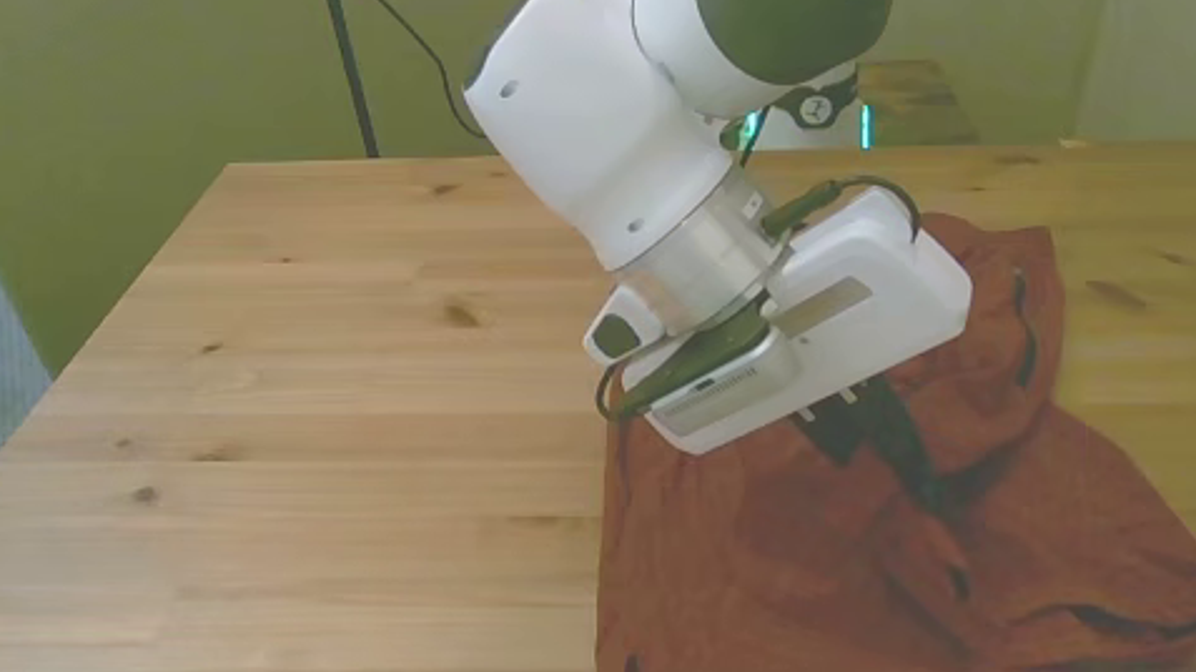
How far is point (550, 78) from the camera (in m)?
0.455
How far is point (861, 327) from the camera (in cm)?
48.3
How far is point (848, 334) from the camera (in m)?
0.488
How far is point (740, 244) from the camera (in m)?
0.478
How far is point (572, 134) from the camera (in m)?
0.459
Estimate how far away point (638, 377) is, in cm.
55.4
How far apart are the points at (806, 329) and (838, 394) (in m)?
0.048
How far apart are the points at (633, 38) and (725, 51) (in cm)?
6.3
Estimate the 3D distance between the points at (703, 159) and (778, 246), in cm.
5.7
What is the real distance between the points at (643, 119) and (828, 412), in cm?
19.5
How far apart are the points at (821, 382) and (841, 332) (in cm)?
3.6
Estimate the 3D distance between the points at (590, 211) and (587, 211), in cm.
0.1
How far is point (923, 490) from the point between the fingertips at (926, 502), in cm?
2.3
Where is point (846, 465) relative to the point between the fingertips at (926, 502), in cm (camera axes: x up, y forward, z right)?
2.3, -0.7, -4.6
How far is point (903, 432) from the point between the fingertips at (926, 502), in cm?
5.2
